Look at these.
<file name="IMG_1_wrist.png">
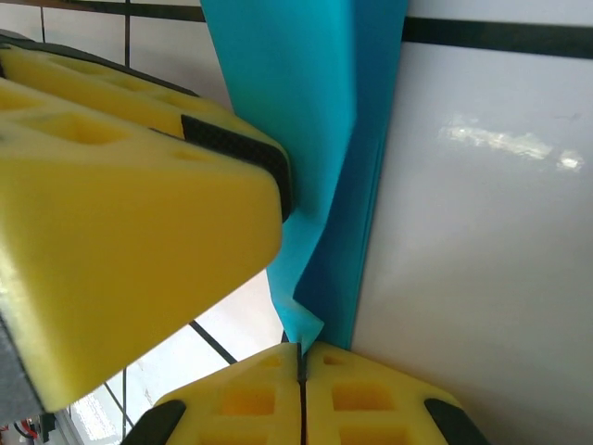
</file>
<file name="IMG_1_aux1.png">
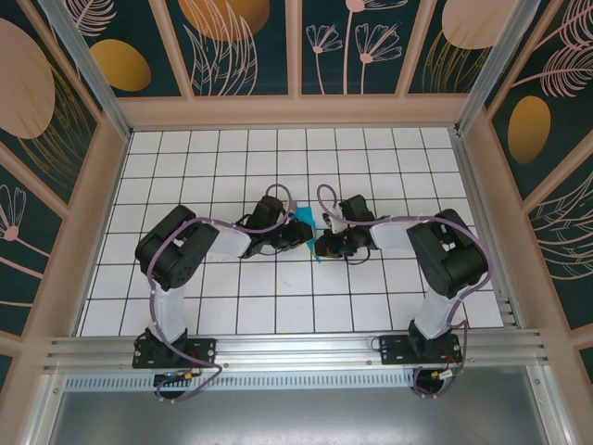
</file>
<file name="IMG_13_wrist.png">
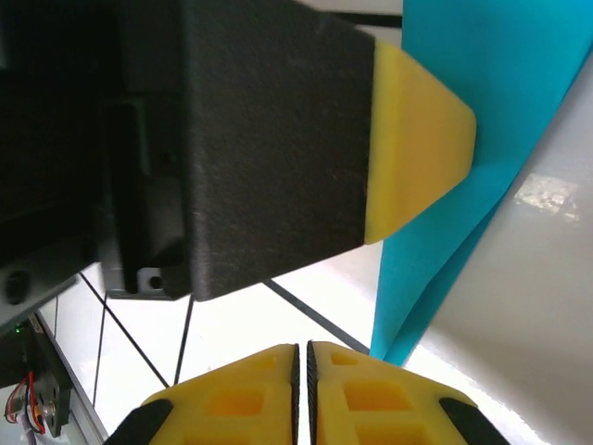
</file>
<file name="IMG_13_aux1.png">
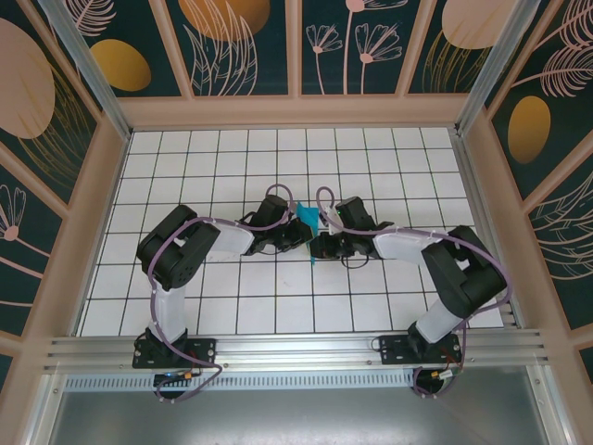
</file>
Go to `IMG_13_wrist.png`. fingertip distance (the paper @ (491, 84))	0.084 meters
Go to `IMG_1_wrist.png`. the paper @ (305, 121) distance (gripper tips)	0.059 meters
